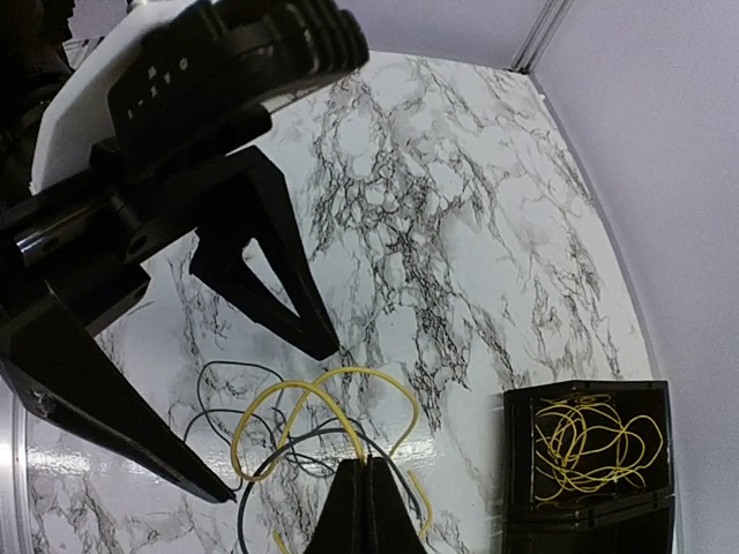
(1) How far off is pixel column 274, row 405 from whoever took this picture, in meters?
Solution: Roughly 0.32 m
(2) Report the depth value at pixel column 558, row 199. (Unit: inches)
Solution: Roughly 20 in
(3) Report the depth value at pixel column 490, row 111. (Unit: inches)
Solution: Roughly 22 in
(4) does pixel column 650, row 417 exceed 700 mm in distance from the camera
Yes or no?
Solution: No
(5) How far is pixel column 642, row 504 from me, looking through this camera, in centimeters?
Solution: Roughly 26 cm
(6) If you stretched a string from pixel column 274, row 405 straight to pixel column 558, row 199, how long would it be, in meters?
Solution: Roughly 0.44 m
